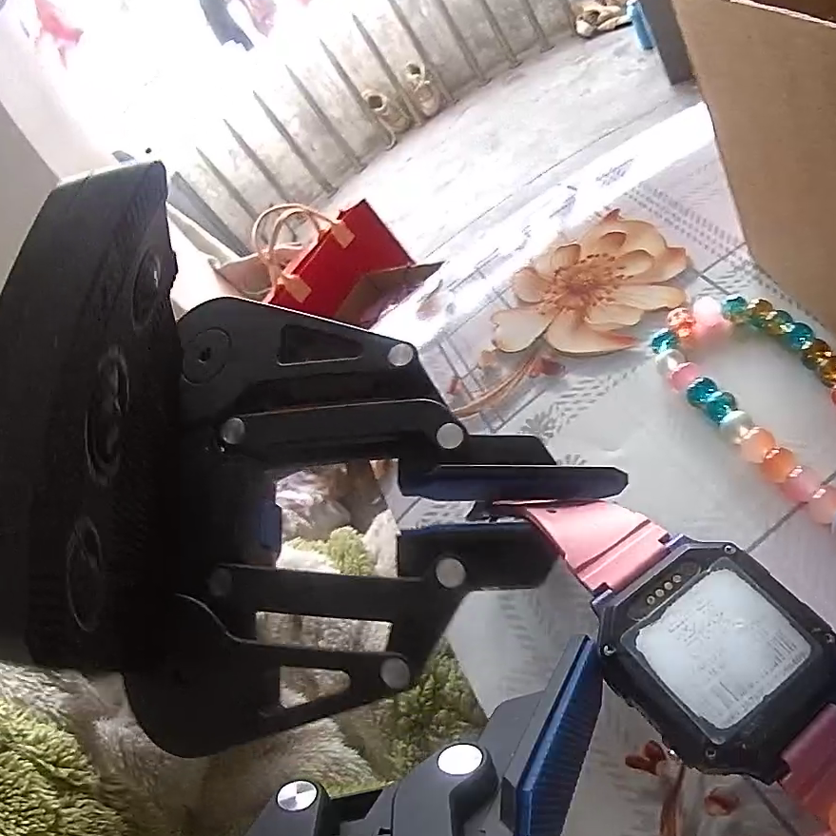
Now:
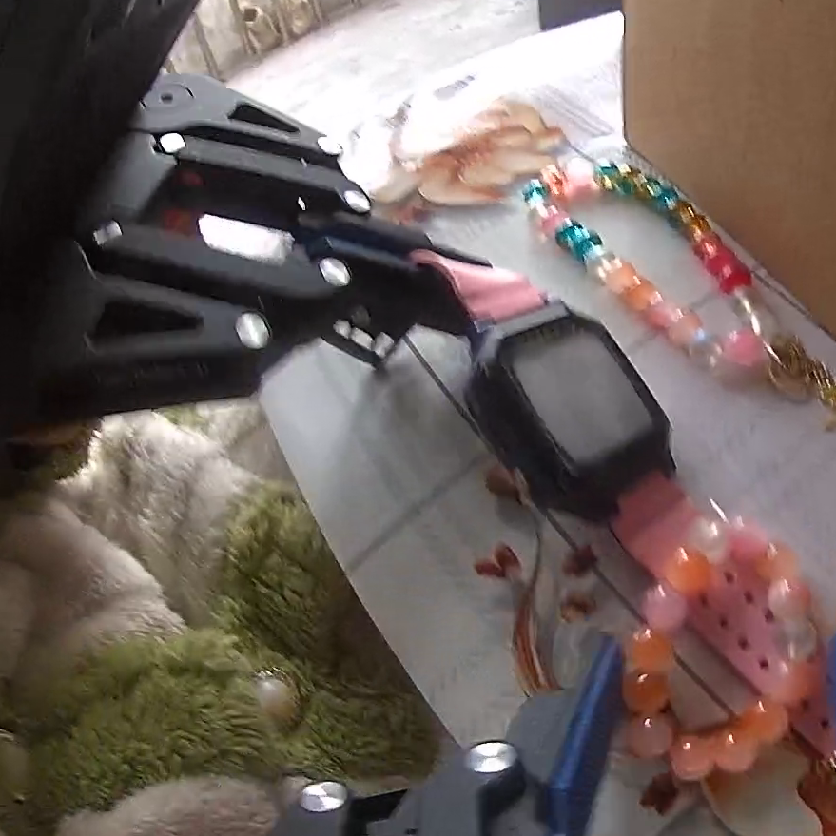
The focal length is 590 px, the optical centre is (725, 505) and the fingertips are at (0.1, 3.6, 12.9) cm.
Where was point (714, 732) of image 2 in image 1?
out of view
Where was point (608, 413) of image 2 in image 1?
[754, 658]
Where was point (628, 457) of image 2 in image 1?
[787, 705]
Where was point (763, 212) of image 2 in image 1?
out of view
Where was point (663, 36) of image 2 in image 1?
[754, 159]
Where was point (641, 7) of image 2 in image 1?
[724, 123]
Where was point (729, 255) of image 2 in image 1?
out of view
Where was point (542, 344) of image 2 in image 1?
[666, 600]
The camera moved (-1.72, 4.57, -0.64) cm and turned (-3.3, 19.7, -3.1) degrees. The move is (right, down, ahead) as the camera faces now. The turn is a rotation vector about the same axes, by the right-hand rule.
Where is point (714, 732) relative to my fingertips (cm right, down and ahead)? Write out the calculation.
Same point in image 1: out of view, so can't triangulate
Depth by eye ≈ 13.3 cm
Right of the camera ≈ -0.3 cm
Down from the camera ≈ 5.4 cm
From the fingertips = (right, down, depth) − fingertips = (-0.3, 5.4, 13.3) − (0.1, 3.6, 12.9) = (-0.4, 1.8, 0.4) cm
Between the fingers? maybe
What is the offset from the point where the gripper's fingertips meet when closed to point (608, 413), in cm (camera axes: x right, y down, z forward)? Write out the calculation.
Same point in image 1: (754, 658)
Lens distortion: small
Corrected for the turn = (754, 658) rotated by (3.3, -19.7, 3.1) degrees = (539, 624)
Parallax in y = 624 − 413 = 211 px
Pixels from centre = 624 − 505 = 119 px
Depth = (focal length × move down − pixels from centre × move ahead) / parallax = (590 × 4.57 − 119 × (-0.64)) / 211 = (2696.3 − (-76.16)) / 211 = 2772.46 / 211 = 13.1 cm
Right of the camera = (x − centre x) × depth / focal length = (608 − 725) × 13.1 / 590 = -2.6 cm
Down from the camera = (y − centre y) × depth / focal length = (413 − 505) × 13.1 / 590 = -2.0 cm
From the fingertips = (right, down, depth) − fingertips = (-2.6, -2.0, 13.1) − (0.1, 3.6, 12.9) = (-2.7, -5.6, 0.2) cm
Between the fingers? no
